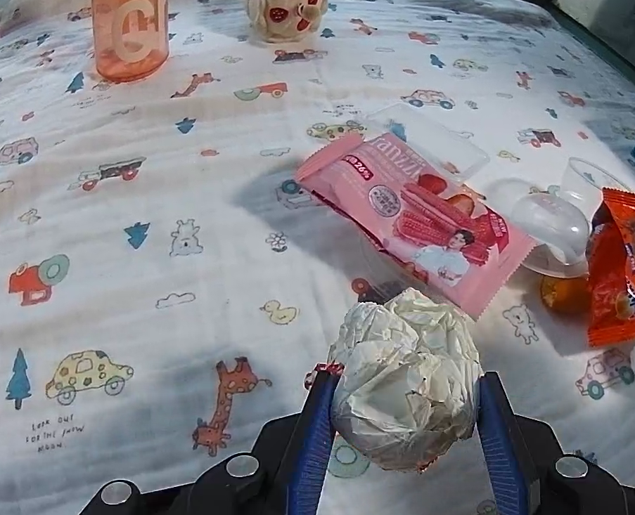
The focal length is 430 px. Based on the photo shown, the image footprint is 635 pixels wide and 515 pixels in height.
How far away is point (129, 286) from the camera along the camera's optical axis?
0.226 m

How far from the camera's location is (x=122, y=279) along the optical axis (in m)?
0.228

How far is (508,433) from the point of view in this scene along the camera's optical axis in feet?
0.272

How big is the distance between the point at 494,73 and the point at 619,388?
38.4cm

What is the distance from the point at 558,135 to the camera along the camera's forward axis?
382 millimetres

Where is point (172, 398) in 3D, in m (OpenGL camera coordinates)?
(-0.071, -0.065, -0.192)

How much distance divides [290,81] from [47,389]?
306 mm

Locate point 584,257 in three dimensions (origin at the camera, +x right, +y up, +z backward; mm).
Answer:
(165, 1, -234)

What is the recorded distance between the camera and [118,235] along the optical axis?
0.246 meters

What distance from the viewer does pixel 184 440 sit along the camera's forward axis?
18.0 cm

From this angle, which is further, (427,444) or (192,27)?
(192,27)

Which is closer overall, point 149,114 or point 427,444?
point 427,444

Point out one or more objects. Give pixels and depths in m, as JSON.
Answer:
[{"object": "pink wrapper", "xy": [420, 228], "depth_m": 0.234}, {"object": "crumpled white paper ball", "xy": [413, 355], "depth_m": 0.118}]

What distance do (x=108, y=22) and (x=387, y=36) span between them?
1.022 ft

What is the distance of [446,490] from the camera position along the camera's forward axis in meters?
0.174

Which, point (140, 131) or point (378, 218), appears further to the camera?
point (140, 131)

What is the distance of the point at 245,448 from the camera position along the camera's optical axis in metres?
0.181

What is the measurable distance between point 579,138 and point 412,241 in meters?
0.297
